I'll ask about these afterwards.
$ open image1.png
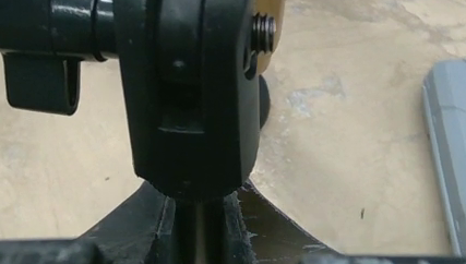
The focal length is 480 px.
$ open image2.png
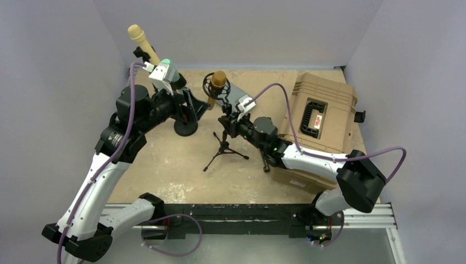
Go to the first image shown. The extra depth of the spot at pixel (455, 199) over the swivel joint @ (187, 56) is 10.4 inches.
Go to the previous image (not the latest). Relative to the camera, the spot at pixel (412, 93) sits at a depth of 17.0 inches.
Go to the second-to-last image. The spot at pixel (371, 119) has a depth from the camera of 16.4 inches.
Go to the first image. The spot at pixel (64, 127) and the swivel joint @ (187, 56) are 15.5 inches apart.
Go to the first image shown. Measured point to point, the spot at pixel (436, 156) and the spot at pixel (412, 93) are 3.4 inches apart.
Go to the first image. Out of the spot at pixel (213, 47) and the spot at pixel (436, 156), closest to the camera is the spot at pixel (213, 47).
